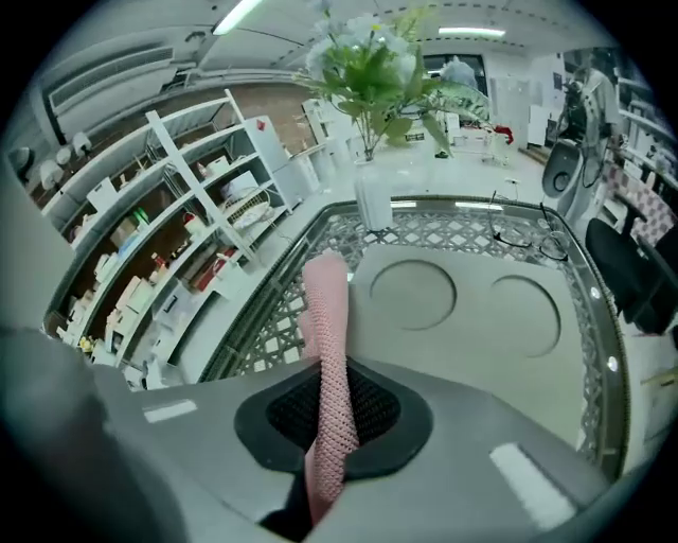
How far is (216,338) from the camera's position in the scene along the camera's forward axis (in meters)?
1.199

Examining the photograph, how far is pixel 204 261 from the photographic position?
1.763 meters

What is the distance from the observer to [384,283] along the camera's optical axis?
16.2 cm

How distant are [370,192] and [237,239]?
1930 millimetres

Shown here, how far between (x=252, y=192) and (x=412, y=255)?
2.232 meters

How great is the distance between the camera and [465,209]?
0.271m

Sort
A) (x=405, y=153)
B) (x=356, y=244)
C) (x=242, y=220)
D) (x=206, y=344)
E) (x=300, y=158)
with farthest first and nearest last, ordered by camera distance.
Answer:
(x=300, y=158), (x=242, y=220), (x=206, y=344), (x=405, y=153), (x=356, y=244)

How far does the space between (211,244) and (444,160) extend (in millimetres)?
4033

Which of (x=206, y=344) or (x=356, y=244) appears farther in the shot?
(x=206, y=344)

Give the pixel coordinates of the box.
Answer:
[477, 319]

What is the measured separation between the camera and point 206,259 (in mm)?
1783

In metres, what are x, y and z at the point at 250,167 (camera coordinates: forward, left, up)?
(1.893, 1.284, 1.565)

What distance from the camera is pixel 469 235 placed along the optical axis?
23.3 centimetres

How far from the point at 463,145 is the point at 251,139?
4434 millimetres

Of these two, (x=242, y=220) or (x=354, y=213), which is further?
(x=242, y=220)

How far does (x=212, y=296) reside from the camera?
1626mm

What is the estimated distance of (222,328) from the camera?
1258 mm

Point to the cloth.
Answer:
(326, 340)

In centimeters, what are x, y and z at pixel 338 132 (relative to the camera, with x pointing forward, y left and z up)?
(389.7, 1.8, 431.8)

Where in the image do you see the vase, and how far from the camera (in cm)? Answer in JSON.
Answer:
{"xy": [373, 196], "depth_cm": 25.4}
